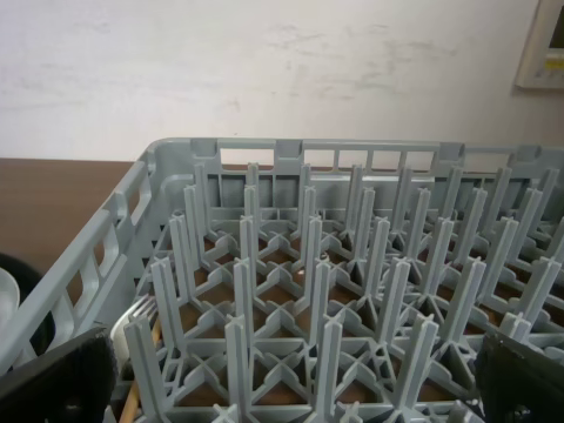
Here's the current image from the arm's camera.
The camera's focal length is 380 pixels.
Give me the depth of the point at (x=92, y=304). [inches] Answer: 10.3 in
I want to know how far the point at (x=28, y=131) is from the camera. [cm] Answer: 61.2 cm
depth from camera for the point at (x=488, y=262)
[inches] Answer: 13.6 in
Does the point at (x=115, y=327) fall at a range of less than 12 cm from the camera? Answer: no
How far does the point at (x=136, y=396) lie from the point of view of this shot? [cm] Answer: 24.7 cm
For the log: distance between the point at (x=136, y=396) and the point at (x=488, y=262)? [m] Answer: 0.309 m
